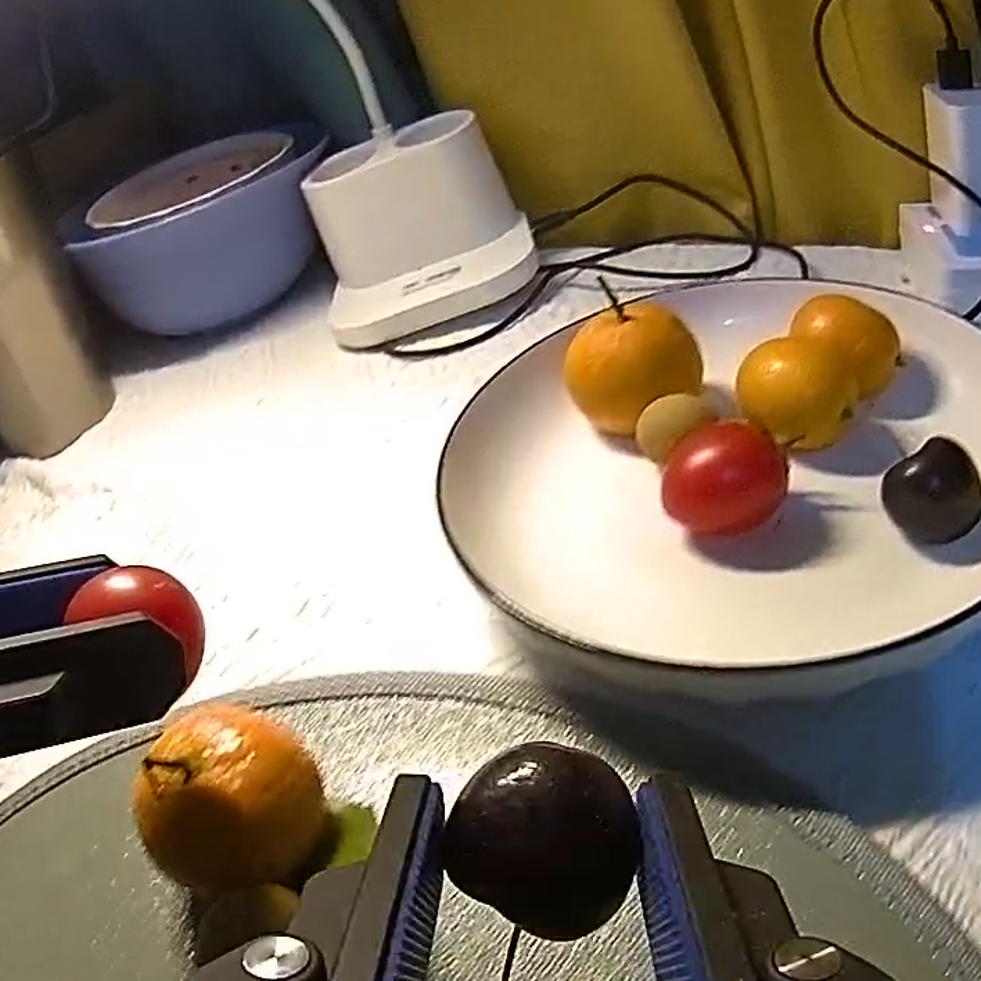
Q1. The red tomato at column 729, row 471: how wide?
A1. 0.033 m

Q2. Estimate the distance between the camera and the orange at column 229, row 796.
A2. 0.162 m

